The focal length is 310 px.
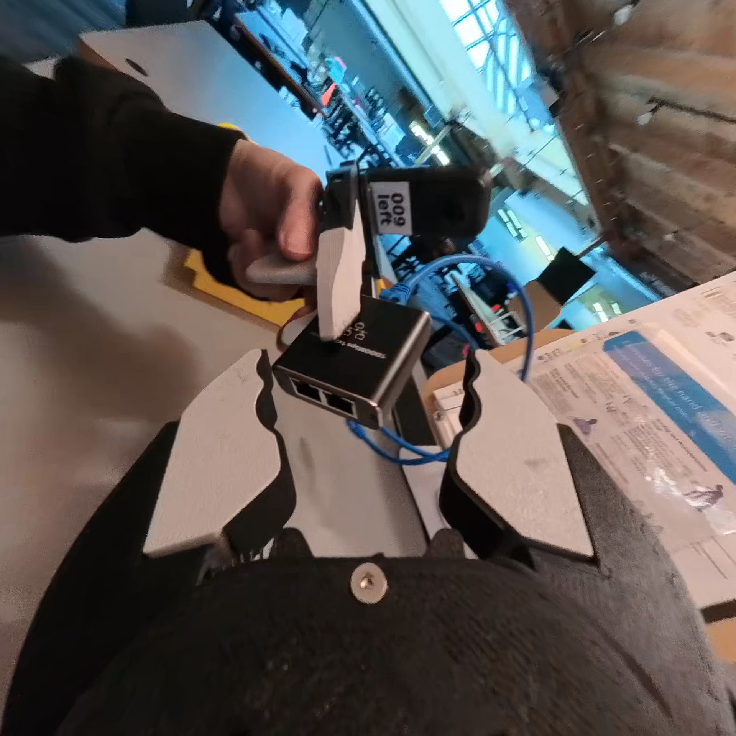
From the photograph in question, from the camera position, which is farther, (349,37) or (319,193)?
(349,37)

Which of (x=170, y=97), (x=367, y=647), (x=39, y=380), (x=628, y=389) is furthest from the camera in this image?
(x=170, y=97)

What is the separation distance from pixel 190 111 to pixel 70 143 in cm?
59.7

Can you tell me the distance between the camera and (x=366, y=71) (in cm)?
479.2

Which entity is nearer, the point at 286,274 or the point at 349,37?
the point at 286,274

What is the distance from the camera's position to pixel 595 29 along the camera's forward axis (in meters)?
3.804

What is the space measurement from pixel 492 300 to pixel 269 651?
4879mm

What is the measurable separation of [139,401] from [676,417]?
1.740 feet

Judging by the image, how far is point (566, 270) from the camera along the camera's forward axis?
1.735 m

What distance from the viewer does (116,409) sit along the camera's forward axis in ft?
0.792

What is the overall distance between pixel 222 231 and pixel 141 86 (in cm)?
9.9

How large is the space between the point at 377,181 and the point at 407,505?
37.8 cm

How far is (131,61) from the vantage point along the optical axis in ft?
1.820

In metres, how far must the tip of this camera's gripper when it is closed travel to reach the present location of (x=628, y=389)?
0.376

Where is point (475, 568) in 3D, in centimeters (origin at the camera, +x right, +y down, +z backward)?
(1.8, 3.4, -5.2)

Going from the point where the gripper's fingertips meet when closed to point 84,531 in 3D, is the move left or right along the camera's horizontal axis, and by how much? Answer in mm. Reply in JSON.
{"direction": "left", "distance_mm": 56}

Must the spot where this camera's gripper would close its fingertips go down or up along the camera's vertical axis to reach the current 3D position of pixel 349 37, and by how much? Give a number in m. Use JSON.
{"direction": "up", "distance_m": 4.859}

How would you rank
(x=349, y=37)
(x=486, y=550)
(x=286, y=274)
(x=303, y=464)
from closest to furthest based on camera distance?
(x=486, y=550), (x=286, y=274), (x=303, y=464), (x=349, y=37)

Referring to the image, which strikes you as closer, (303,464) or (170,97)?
(303,464)

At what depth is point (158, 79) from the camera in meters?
0.593

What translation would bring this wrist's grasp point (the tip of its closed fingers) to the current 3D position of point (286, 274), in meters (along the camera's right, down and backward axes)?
(-0.039, -0.037, -0.004)

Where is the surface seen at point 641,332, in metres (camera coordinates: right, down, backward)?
(0.348, -0.045, -0.393)

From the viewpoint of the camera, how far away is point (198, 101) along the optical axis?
0.670 m

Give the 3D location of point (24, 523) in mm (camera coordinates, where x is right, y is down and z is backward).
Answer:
(-196, 89, -176)

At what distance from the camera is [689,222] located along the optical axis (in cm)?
464.7

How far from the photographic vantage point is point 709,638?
252 mm

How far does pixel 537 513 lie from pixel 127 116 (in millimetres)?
282
